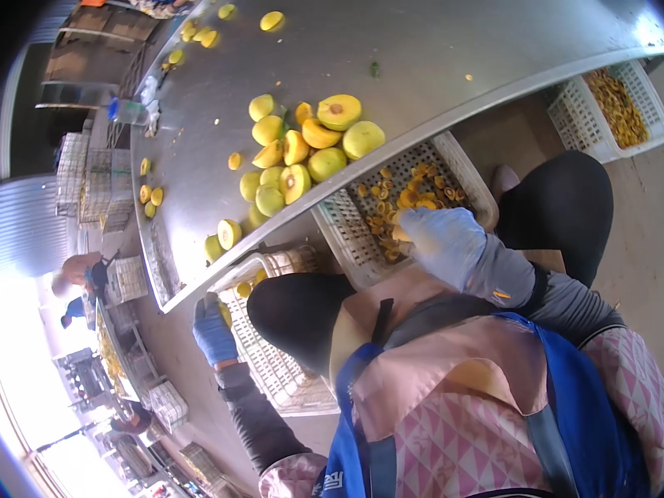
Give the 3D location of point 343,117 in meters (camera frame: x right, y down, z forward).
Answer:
(0.016, -0.207, 0.364)

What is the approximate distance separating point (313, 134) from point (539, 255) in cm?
38.1

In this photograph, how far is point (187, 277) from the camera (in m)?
0.670

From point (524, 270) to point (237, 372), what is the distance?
45.8 centimetres

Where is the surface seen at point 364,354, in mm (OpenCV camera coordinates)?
(42, 140, 318)

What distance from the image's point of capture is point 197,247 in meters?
0.638

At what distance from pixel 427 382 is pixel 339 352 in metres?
0.252

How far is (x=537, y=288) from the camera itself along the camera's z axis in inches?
8.63

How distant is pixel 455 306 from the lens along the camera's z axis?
0.378 m

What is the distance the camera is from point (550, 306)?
0.676ft

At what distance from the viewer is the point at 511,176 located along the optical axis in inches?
21.91

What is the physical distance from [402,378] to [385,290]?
28.3 cm

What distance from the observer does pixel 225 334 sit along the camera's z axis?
1.296 feet

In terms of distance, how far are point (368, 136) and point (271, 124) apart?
0.688 feet

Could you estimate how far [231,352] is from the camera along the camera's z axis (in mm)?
395

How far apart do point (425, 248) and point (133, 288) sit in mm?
2339

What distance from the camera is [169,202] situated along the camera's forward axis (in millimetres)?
704

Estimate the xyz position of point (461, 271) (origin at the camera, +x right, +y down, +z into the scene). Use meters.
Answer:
(0.143, 0.024, 0.256)
